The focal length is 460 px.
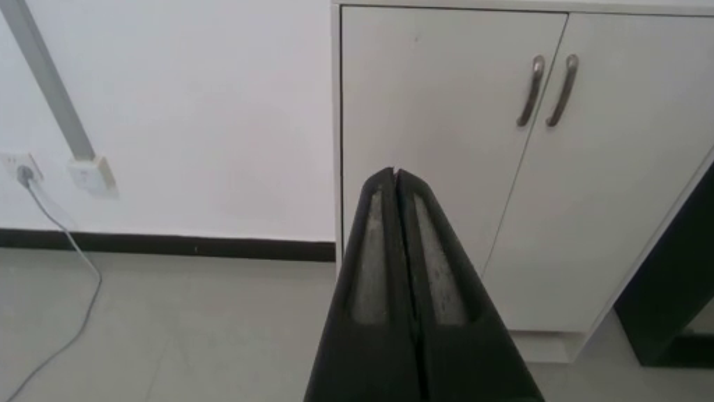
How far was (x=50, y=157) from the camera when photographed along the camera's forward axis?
2.828 ft

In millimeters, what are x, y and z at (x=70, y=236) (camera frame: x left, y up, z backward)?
(624, -77, -988)

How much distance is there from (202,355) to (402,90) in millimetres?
661

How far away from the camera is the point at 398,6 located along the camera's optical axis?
1.360ft

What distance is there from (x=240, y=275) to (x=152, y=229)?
21.3 cm

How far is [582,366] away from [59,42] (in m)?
1.077

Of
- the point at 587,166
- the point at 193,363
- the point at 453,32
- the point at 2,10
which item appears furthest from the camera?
the point at 193,363

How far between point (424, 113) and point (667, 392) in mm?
769

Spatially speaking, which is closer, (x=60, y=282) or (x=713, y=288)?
(x=713, y=288)

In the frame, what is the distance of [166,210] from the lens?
947 mm

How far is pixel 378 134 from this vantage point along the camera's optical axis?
0.508m

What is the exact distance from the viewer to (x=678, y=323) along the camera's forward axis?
0.740 meters

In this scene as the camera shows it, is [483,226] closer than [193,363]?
Yes

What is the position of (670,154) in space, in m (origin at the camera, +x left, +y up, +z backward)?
(-0.362, 0.054, -0.525)

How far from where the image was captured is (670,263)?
2.507ft

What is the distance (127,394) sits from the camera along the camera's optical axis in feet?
2.659

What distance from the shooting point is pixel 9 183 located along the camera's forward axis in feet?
2.990

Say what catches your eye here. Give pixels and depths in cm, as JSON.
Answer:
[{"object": "cabinet", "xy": [569, 157], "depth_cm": 53.3}]
